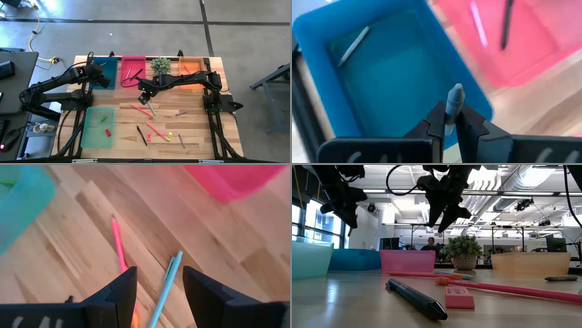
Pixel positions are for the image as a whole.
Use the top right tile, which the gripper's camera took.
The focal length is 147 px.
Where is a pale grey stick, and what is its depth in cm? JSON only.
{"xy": [353, 44], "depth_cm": 26.4}
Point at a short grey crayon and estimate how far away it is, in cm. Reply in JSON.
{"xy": [453, 103], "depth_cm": 7.7}
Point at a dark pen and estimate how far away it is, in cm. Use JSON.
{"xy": [507, 23], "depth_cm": 28.4}
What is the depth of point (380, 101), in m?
0.250
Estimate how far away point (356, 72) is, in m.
0.259
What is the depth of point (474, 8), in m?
0.292
